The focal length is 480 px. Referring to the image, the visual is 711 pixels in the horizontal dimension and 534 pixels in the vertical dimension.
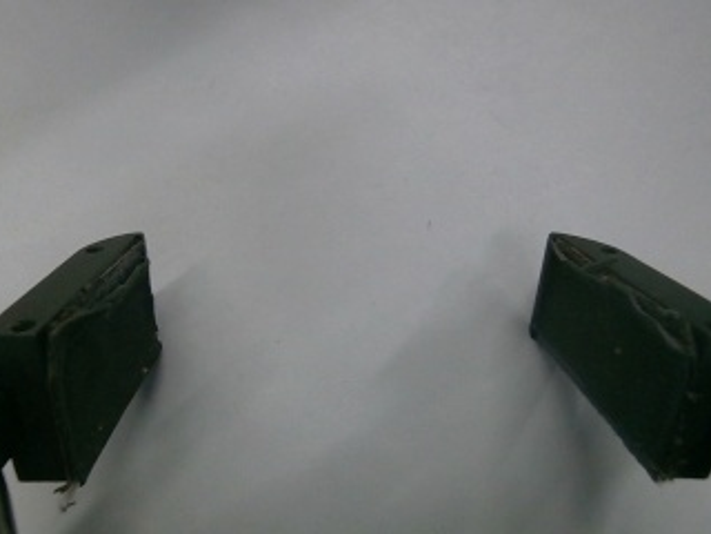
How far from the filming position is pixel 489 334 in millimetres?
105

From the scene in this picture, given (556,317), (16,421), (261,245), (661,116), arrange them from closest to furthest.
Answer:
(16,421) → (556,317) → (261,245) → (661,116)

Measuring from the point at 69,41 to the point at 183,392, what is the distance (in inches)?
4.35

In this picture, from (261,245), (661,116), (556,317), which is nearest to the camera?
(556,317)

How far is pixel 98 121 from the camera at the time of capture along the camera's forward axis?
0.399 feet

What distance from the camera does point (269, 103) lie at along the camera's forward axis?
128 mm

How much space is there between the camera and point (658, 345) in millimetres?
68

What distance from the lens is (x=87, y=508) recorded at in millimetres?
84

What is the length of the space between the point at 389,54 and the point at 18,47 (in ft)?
0.353

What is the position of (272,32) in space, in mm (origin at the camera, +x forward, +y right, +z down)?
(140, -25, -69)

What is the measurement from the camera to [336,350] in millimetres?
101

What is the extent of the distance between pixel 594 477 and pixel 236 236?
0.288 ft

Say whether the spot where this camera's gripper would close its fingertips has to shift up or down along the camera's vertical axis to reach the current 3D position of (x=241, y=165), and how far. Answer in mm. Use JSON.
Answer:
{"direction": "up", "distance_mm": 27}

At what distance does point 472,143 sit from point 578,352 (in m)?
0.064

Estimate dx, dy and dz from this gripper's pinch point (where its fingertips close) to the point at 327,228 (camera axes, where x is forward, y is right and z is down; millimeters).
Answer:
(1, -7, -11)

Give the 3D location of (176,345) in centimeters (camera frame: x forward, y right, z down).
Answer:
(9.8, -3.8, 1.7)

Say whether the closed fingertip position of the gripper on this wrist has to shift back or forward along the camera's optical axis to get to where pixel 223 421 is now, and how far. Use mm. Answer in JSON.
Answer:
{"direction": "back", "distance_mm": 20}

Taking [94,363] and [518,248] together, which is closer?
[94,363]

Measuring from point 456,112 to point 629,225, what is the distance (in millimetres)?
51

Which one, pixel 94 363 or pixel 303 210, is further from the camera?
pixel 303 210

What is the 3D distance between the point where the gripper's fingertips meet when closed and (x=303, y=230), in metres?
0.016

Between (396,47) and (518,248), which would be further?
(396,47)

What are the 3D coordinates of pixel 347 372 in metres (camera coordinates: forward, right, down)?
(0.099, -0.002, 0.022)

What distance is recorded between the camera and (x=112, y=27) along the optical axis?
5.38 inches

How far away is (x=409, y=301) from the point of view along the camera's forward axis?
107 mm

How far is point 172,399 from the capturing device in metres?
0.093
